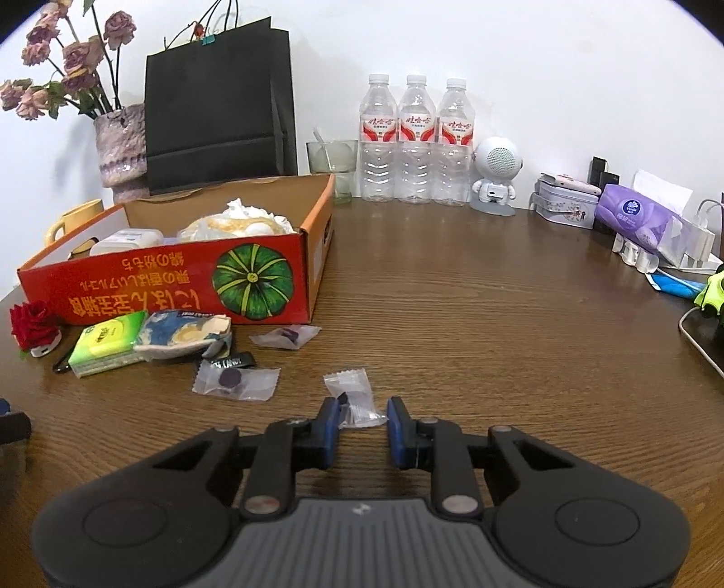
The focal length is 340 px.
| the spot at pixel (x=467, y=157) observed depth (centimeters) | 49.1 |
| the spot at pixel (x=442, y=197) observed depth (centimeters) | 55.0 |
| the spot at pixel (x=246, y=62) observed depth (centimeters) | 36.3 |
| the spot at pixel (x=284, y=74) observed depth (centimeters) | 42.3 |
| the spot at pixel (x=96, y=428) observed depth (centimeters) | 15.4 |
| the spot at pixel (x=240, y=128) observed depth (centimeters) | 42.4 |
